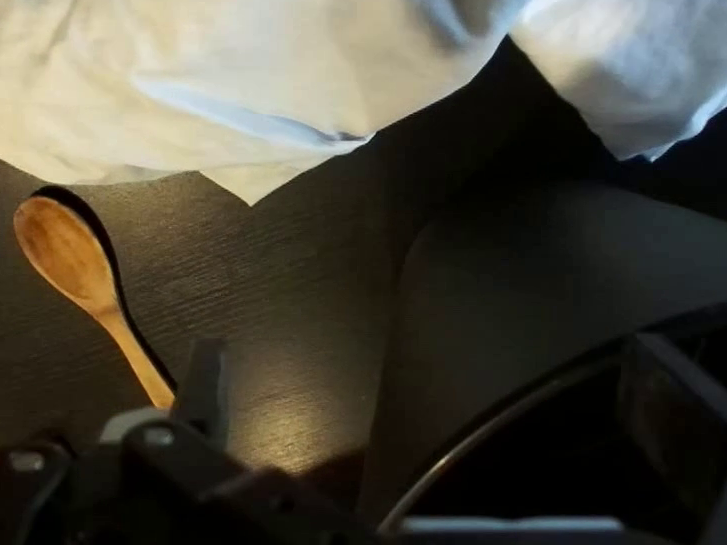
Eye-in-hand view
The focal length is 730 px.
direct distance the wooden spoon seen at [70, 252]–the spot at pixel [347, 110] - 20.6 centimeters.
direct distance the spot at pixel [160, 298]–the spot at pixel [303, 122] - 17.4 centimeters.
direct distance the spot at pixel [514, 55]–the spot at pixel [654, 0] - 7.2 centimeters.
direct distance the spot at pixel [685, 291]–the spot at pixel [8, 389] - 45.6 centimeters.
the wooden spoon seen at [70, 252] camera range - 44.6 centimeters.
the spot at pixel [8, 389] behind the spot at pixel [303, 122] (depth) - 12.7 centimeters.
